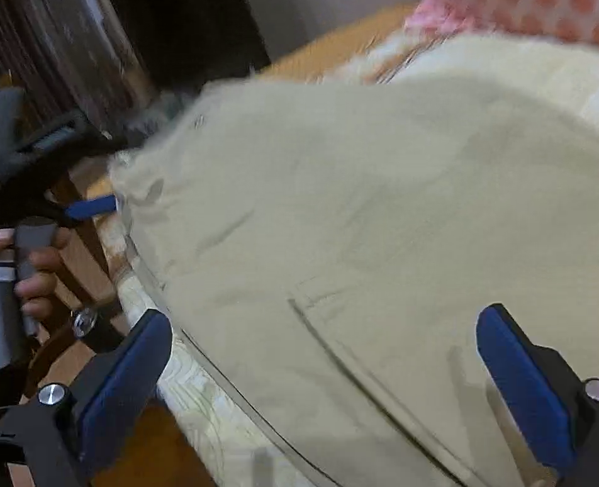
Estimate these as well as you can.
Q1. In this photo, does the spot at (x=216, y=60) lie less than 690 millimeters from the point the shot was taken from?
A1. nope

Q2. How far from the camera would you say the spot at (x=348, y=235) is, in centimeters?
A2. 20.5 centimeters

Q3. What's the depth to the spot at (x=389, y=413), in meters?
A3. 0.135 meters

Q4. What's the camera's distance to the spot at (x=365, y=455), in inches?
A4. 5.0 inches

